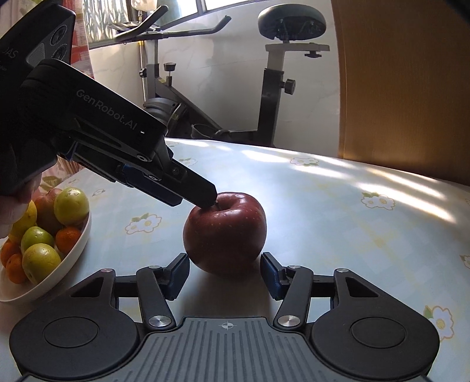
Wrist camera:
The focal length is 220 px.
The apple at [224, 236] is roughly five centimetres across.
In the comparison between the exercise bike and the apple at [224, 236], the closer to the camera is the apple.
